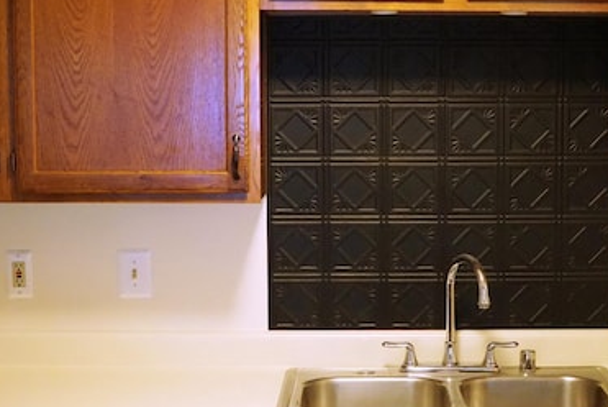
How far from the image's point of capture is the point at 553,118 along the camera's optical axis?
9.73ft

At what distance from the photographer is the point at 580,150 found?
297 centimetres

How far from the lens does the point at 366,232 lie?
9.87 feet

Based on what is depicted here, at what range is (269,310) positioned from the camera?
3025 mm

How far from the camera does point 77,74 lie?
8.74ft

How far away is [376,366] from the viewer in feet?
9.77

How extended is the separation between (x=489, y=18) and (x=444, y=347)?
0.89m

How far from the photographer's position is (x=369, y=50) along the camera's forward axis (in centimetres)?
295

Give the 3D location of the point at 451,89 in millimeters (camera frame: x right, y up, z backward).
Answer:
(397, 306, -2964)

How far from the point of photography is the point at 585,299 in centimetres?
301

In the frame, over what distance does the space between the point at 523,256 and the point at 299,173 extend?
2.16 ft

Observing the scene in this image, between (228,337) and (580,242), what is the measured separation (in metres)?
1.00

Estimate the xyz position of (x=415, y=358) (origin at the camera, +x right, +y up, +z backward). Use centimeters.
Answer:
(30, -42, -295)

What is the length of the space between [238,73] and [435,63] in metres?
0.61

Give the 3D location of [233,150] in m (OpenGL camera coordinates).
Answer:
(-0.17, 0.13, -2.64)

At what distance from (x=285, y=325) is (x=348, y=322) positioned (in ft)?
0.56

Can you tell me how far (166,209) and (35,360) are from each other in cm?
55

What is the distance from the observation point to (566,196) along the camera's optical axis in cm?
298
